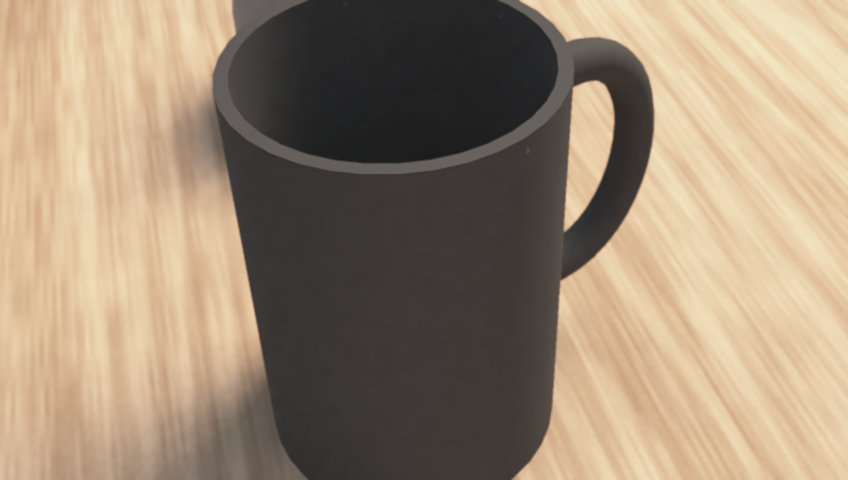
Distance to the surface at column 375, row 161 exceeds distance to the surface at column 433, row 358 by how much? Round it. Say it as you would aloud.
Five centimetres
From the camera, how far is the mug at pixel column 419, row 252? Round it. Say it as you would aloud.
Twenty-one centimetres
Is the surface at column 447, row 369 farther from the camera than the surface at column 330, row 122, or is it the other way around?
The surface at column 330, row 122
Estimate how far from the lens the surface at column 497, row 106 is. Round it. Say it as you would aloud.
Twenty-five centimetres
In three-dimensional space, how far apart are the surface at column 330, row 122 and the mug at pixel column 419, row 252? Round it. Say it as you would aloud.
Seven centimetres
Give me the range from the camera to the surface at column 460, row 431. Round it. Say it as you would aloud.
Twenty-four centimetres
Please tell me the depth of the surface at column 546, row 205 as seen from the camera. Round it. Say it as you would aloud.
Twenty-two centimetres
